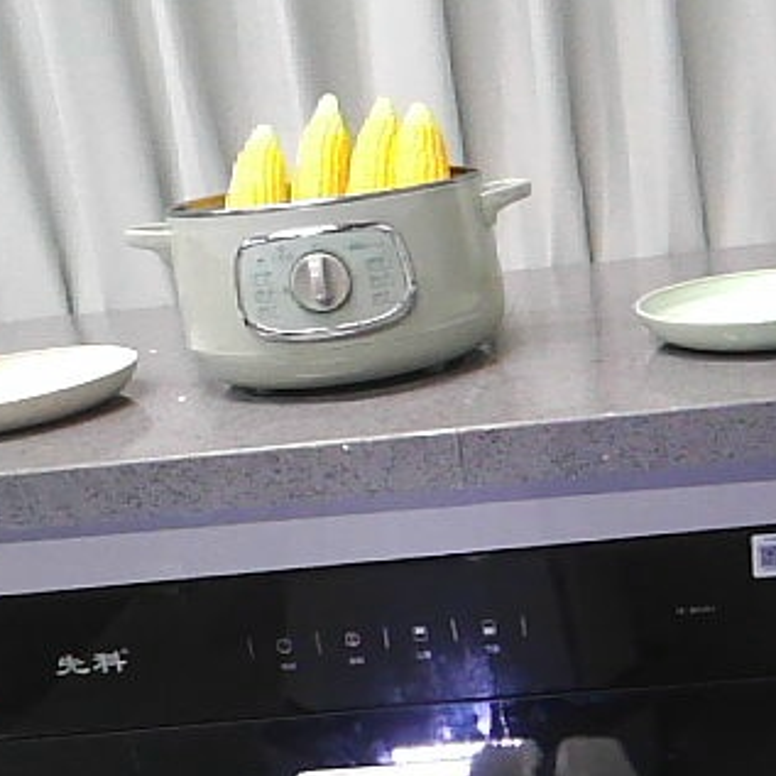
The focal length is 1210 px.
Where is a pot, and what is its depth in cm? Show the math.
Pixel: (358, 285)
Opposite edges: (326, 199), (346, 381)
Apparent span = sqrt((346 - 326)^2 + (381 - 199)^2) = 183 px
True span: about 12.3 cm
Distance = focal length * true span / apparent span = 1210 * 12.3 / 183 = 81.3 cm
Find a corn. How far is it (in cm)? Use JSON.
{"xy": [324, 138], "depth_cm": 98.7}
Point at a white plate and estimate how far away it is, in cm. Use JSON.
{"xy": [755, 297], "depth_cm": 97.7}
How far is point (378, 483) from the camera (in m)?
0.77
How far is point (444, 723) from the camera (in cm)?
84.6
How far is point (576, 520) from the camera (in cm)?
78.6
